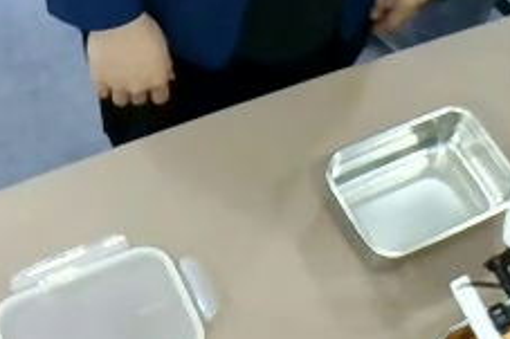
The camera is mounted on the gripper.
Side to side, the width of the tray at pixel (416, 182) is about 17.6 centimeters.
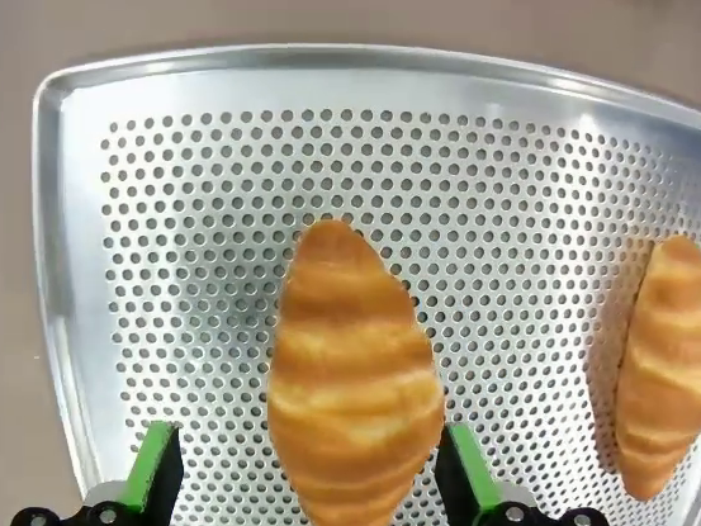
Side to side, the width of the bread at pixel (354, 385) is about 6.3 centimeters.
